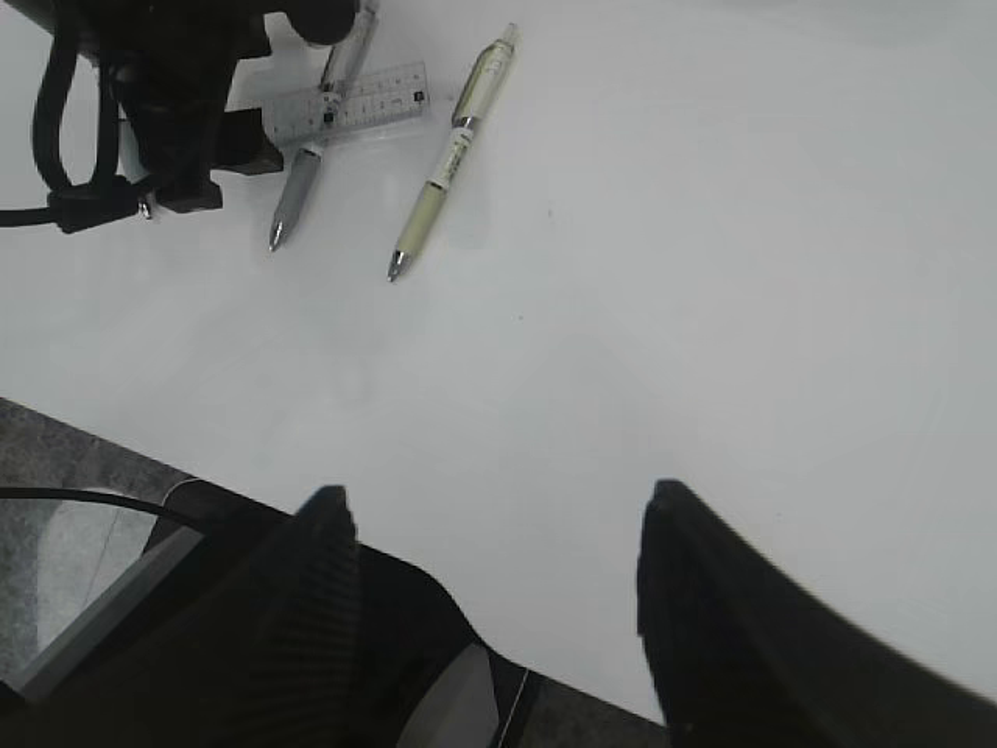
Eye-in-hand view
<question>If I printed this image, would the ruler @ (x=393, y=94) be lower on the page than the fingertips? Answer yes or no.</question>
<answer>no</answer>
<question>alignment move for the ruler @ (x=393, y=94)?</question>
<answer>left 4.7 cm / up 2.6 cm</answer>
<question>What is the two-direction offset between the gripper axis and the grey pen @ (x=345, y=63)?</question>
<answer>left 7.2 cm / up 4.1 cm</answer>
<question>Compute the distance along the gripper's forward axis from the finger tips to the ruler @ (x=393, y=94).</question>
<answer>32.8 cm</answer>
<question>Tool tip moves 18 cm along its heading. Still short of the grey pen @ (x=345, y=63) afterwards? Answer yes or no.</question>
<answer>yes</answer>
